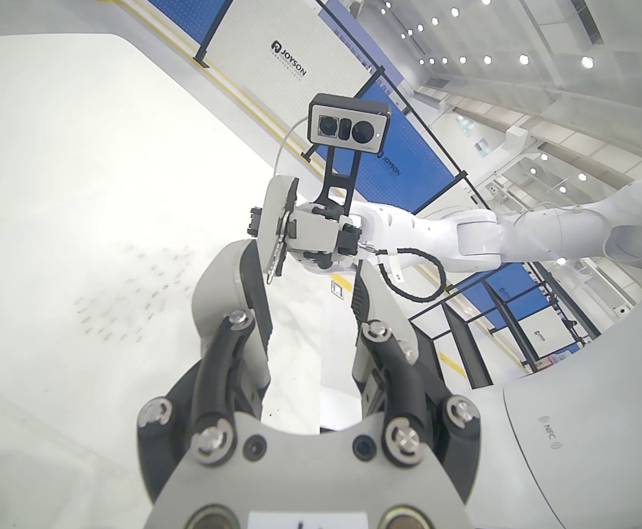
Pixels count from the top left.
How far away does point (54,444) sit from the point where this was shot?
14.9 centimeters
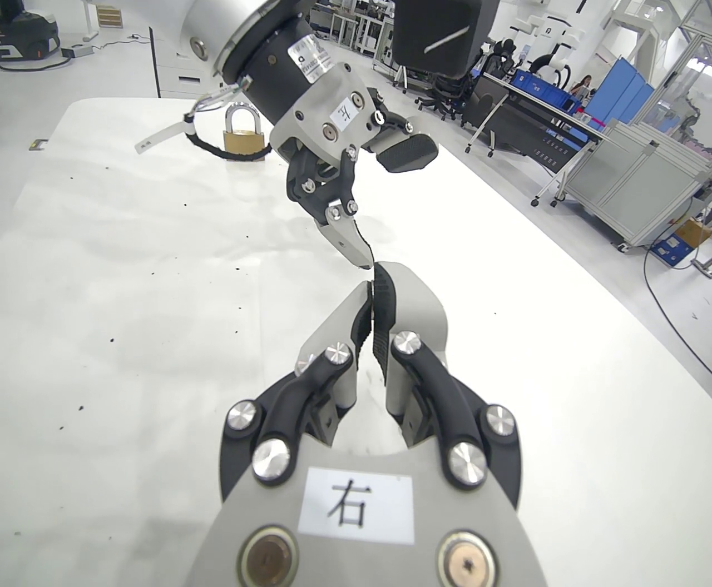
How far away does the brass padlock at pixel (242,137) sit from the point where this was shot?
30.6 centimeters
